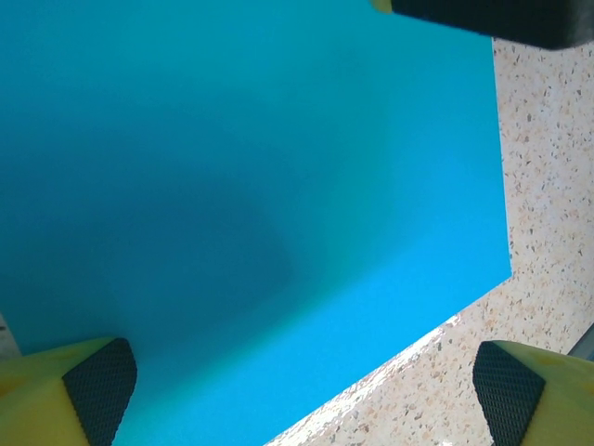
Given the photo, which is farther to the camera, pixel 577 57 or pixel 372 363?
pixel 577 57

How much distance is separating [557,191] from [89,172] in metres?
0.223

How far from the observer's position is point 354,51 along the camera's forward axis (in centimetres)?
11.9

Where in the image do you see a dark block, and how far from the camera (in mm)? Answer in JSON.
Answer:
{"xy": [492, 19], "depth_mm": 61}

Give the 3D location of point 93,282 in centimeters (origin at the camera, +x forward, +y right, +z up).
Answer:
(8.9, -5.1, -1.5)

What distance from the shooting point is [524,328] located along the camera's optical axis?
195 millimetres

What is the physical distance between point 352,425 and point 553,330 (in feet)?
0.498

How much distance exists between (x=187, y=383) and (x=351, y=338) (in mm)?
59

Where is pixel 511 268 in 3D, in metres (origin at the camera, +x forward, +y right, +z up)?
(0.182, 0.109, -0.024)

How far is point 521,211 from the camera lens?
181 mm

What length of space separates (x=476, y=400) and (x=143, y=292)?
0.171m

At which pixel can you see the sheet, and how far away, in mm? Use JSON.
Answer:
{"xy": [232, 185], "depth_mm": 104}

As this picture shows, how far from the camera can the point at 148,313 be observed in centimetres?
9.6

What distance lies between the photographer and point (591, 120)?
0.680ft

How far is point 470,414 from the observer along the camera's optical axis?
17.9cm

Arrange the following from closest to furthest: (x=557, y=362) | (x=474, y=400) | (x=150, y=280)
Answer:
(x=557, y=362)
(x=150, y=280)
(x=474, y=400)

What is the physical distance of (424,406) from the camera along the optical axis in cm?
15.9

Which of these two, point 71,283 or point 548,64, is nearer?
point 71,283

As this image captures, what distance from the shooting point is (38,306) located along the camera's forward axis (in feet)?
0.275
